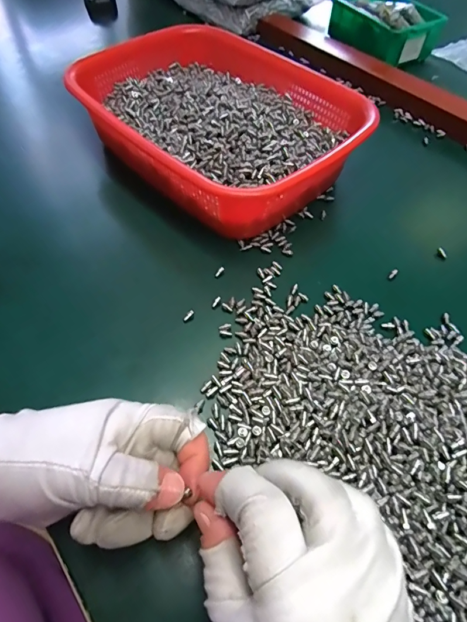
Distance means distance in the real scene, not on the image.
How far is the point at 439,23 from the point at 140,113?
0.44 m

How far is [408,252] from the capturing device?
359mm

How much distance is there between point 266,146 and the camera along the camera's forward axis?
14.06 inches

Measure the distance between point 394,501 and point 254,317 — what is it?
6.01 inches

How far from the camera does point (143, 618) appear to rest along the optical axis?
214mm

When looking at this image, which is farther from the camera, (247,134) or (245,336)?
(247,134)

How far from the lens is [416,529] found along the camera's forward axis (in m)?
0.22

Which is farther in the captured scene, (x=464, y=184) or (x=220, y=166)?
(x=464, y=184)

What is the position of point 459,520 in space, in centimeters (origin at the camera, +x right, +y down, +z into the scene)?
(13.0, 12.1, 22.7)

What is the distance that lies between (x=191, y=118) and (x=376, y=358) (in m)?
0.28

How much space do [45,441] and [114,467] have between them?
3.7 cm

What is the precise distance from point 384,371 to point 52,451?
21.6 centimetres

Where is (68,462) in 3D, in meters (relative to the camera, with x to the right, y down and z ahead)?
(-0.078, 0.071, 0.178)

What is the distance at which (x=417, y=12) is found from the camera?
0.54 m

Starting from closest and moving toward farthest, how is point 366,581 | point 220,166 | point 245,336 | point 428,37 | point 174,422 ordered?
point 366,581 → point 174,422 → point 245,336 → point 220,166 → point 428,37

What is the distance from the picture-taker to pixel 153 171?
1.173ft

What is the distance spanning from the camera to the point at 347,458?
0.25 m

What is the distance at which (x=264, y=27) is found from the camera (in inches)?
23.51

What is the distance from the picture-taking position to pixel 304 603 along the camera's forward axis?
133 mm

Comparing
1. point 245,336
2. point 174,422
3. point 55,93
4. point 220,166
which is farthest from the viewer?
point 55,93

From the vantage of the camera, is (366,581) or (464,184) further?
(464,184)

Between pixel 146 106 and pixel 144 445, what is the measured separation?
1.183 feet

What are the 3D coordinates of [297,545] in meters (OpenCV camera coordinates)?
(0.024, 0.086, 0.143)
